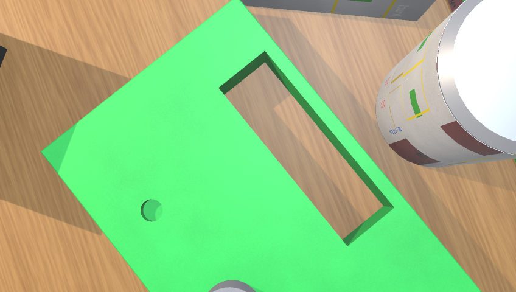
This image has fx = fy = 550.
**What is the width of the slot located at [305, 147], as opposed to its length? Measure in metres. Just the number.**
0.032

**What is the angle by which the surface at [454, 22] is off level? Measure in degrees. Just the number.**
45

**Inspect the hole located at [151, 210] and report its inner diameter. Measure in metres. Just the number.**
0.012

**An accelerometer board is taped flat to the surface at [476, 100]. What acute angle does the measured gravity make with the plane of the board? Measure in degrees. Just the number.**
90

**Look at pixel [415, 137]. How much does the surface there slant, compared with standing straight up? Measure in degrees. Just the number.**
0

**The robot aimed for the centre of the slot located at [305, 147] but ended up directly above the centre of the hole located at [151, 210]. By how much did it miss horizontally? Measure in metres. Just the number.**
0.088

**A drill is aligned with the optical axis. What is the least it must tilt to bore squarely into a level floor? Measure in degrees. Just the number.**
4

